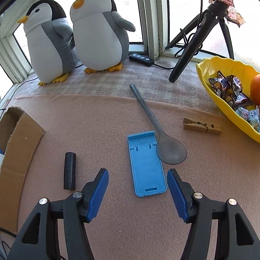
Input: Pixel (129, 103) further away than the spoon at (159, 131)? Format: JSON
Output: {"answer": true}
Input: Report the depth value at pixel (137, 120). Answer in inches. Format: JSON
Output: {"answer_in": 7.2}
Input: What distance separates pixel (201, 50) from the camera? Answer in inches. Format: JSON
Output: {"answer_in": 9.5}
Input: For this image, determine the depth of pixel (204, 85). Answer in inches. Format: JSON
Output: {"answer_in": 5.7}
